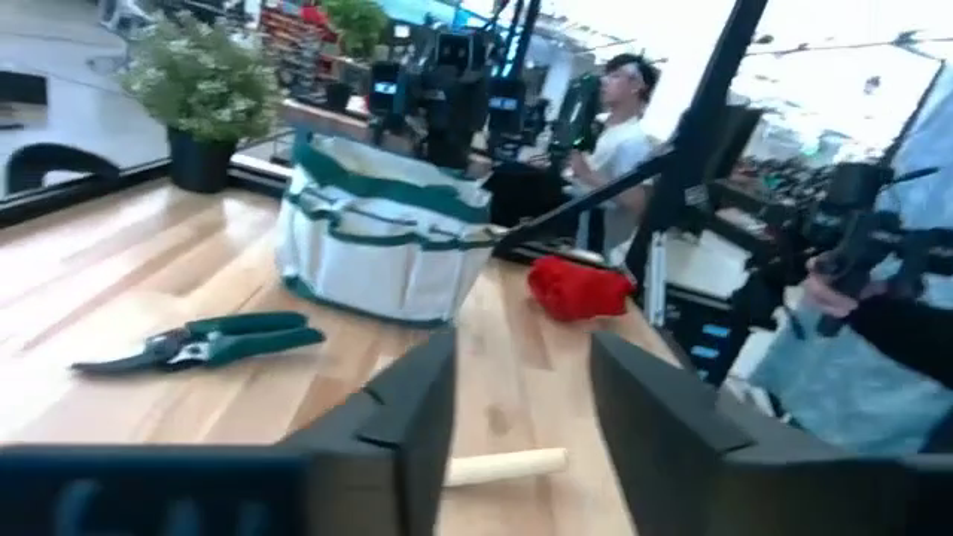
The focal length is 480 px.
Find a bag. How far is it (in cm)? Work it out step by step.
Position in the image: (384, 235)
Endpoints: (281, 208), (486, 260)
Size in pixels = √((486 − 281)² + (260 − 208)²) = 211 px
Real size ≈ 20.5 cm
Distance from the camera = focal length × real size ÷ size in pixels = 480 × 20.5 ÷ 211 = 46.6 cm
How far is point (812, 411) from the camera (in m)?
2.550
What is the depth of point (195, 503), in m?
0.035
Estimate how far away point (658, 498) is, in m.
0.074
